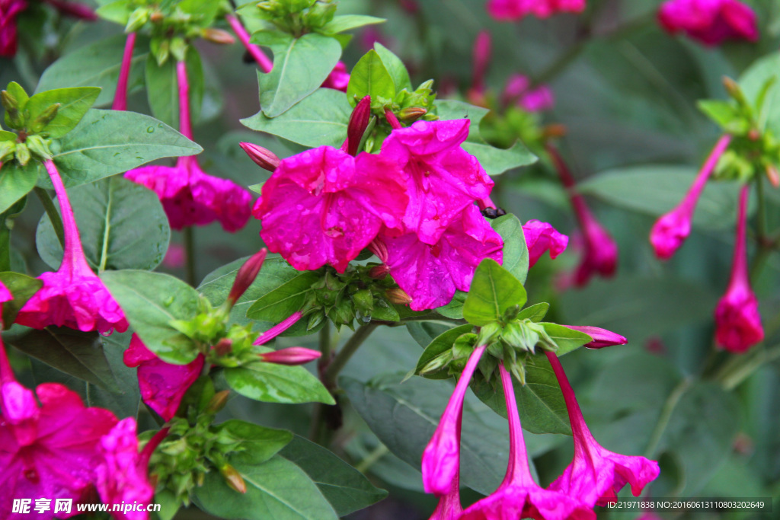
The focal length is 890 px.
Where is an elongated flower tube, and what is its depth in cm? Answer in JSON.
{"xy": [71, 285], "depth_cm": 18.5}
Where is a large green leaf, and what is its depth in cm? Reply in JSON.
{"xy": [115, 147], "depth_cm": 19.5}
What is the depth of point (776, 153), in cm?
28.0
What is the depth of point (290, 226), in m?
0.186
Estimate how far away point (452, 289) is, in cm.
19.0
